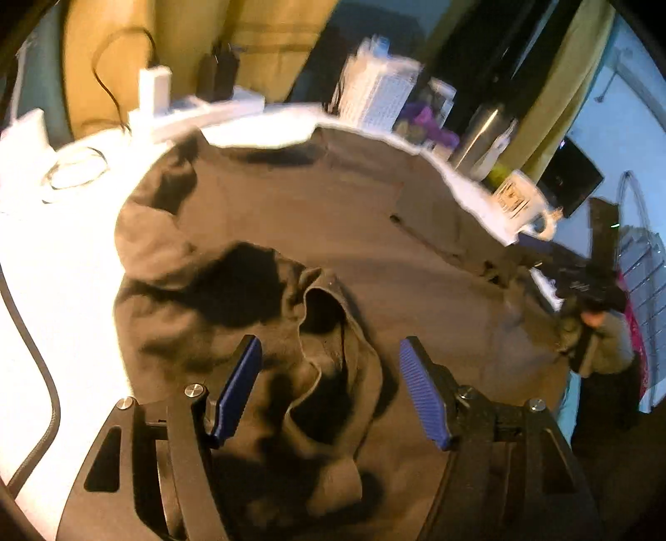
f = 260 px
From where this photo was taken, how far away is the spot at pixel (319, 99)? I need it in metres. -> 0.388 metres
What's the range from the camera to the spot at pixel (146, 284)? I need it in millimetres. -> 106 millimetres
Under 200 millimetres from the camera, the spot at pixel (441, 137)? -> no
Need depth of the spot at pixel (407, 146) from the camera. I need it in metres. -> 0.396 metres
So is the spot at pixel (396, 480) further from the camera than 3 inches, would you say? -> yes
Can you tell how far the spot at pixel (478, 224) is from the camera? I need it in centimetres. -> 29.1 centimetres
